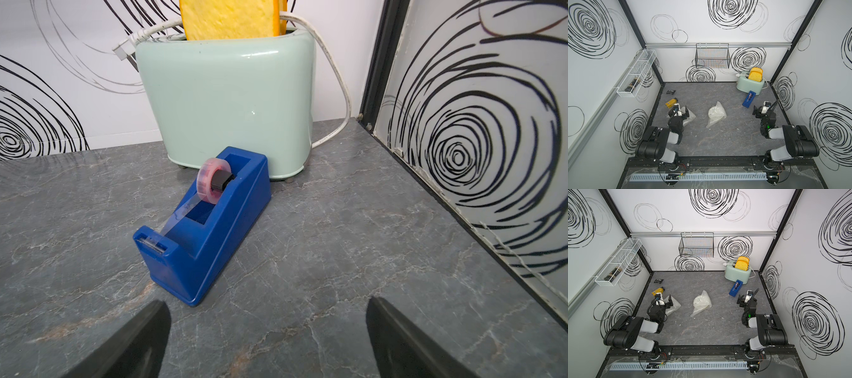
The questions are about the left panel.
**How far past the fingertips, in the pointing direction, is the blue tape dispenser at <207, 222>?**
approximately 100 mm

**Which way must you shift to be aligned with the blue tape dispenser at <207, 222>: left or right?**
left

